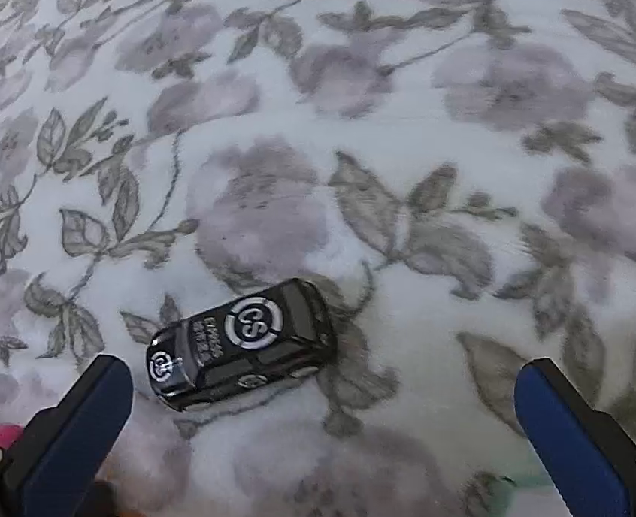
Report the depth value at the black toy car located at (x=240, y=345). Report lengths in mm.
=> 149 mm
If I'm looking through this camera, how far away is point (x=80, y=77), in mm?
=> 271 mm
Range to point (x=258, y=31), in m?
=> 0.24 m
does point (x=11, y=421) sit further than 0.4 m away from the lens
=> nope
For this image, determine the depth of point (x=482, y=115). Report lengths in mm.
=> 189 mm
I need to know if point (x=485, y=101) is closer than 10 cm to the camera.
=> nope
